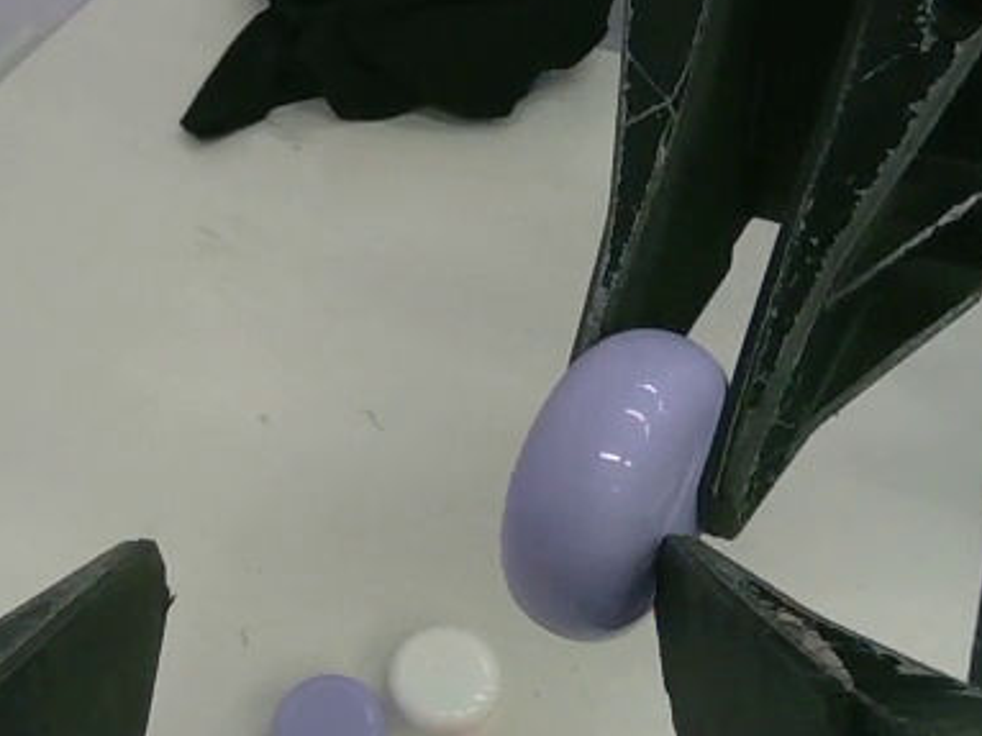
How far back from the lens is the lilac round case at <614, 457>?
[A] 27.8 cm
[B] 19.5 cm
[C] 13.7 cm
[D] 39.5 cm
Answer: C
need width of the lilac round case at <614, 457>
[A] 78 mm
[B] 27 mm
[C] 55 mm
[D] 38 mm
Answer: B
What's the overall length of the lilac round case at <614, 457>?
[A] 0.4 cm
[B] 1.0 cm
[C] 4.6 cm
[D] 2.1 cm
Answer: C
